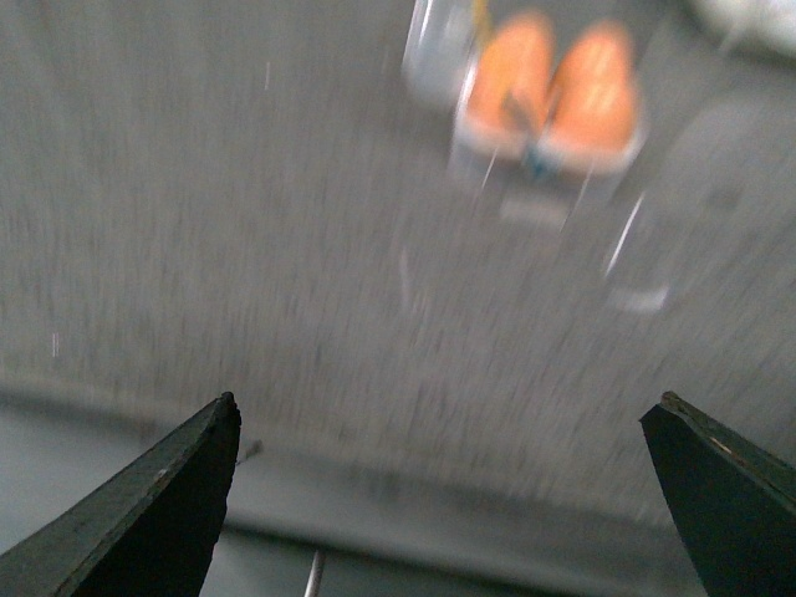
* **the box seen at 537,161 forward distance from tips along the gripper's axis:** 17.9 centimetres
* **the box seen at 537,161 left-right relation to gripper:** right
